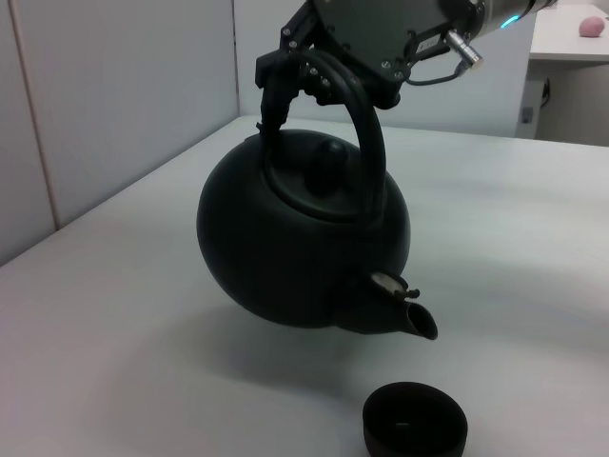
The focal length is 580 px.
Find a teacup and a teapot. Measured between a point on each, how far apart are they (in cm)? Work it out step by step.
Teacup: pixel (414, 423), depth ≈ 31.0 cm
Teapot: pixel (304, 239), depth ≈ 30.3 cm
Offset across the image ≈ 11.4 cm
Depth offset = 31.0 - 30.3 = 0.7 cm
Straight-line distance = √(offset across the image² + depth offset²) = √(11.4² + 0.7²) = 11.4 cm
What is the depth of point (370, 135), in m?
0.287
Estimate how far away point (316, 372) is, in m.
0.365
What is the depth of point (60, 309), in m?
0.429
